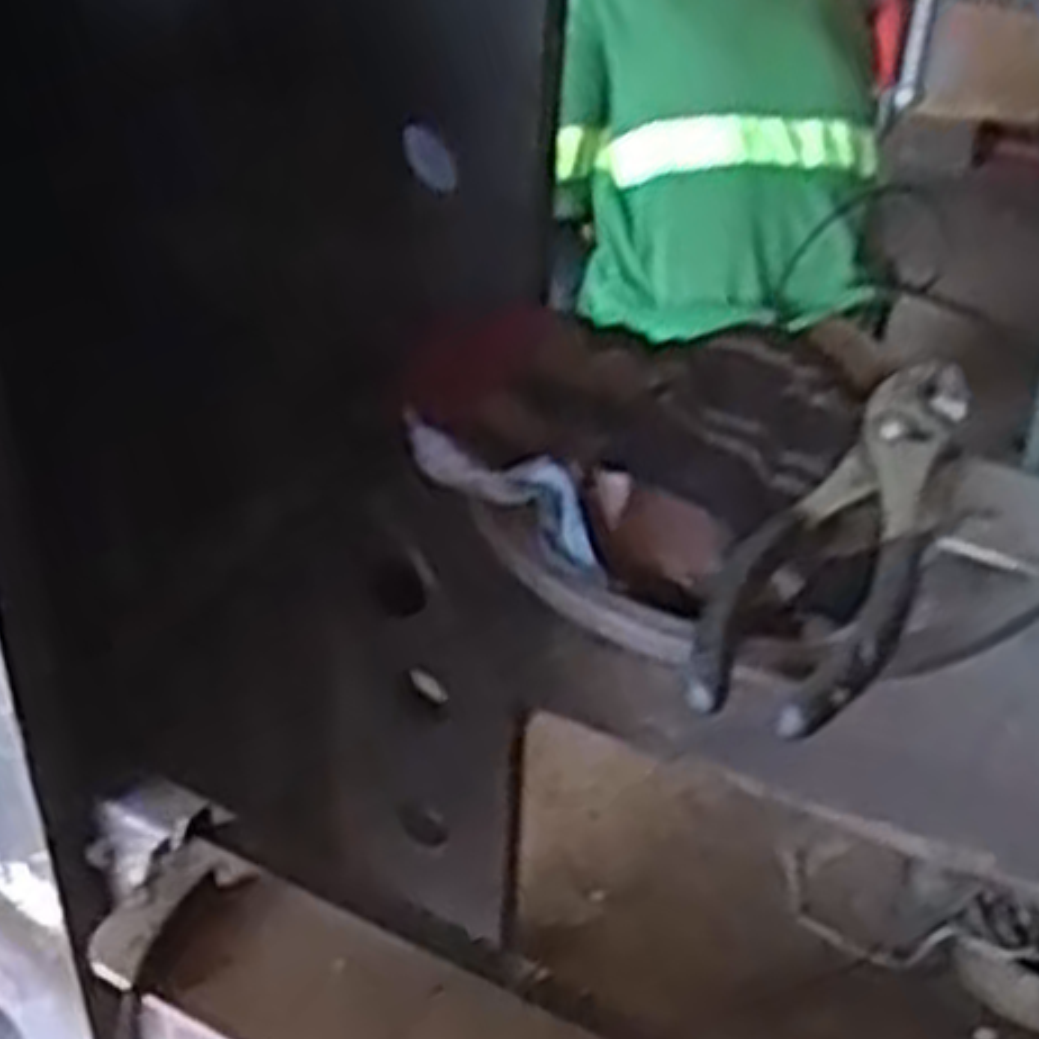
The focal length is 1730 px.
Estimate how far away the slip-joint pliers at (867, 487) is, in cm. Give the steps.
Edge pixels: (950, 368), (782, 735)
True size across the view ≈ 13.0 cm
Size in the image = √((950 − 782)² + (735 − 368)²) = 404 px
Distance from the camera = focal length × true size / size in the image = 1730 × 13.0 / 404 = 55.7 cm
